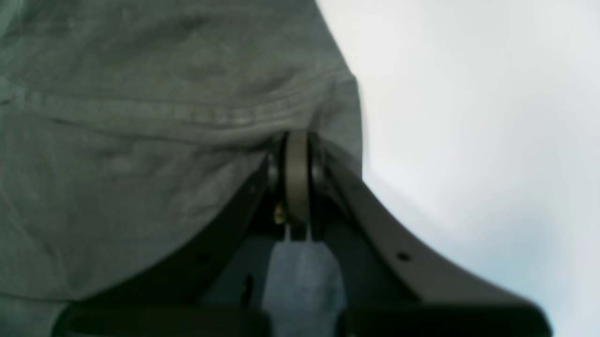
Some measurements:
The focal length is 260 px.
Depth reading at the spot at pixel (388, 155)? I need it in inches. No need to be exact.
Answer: Seen from the camera, the spot at pixel (388, 155) lies at a depth of 5 inches.
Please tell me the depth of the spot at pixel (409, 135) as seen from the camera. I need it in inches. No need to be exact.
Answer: From the lens, the spot at pixel (409, 135) is about 5 inches away.
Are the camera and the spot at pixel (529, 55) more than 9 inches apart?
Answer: no
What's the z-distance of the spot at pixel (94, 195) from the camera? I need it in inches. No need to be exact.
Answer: Along the camera's viewing axis, the spot at pixel (94, 195) is 4 inches out.
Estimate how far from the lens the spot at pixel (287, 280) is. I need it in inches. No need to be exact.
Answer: From the viewpoint of this photo, the spot at pixel (287, 280) is 5 inches away.
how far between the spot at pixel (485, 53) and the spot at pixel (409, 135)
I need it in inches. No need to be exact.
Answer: The distance separating the spot at pixel (485, 53) and the spot at pixel (409, 135) is roughly 2 inches.
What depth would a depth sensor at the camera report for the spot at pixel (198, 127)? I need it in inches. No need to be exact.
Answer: The camera's distance to the spot at pixel (198, 127) comes out to 4 inches.
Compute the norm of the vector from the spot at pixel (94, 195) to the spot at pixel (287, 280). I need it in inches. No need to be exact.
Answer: The segment joining the spot at pixel (94, 195) and the spot at pixel (287, 280) has a length of 4 inches.
